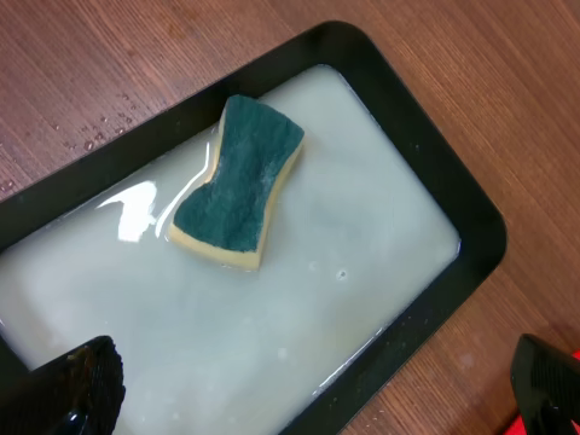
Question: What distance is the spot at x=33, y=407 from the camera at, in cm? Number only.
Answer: 7.0

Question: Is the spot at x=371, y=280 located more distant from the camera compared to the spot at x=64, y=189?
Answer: yes

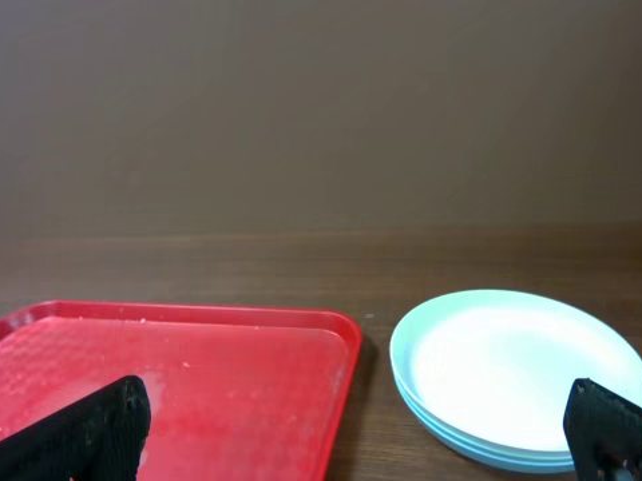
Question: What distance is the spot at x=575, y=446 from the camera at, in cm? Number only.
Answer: 8.6

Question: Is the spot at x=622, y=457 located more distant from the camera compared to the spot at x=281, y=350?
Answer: no

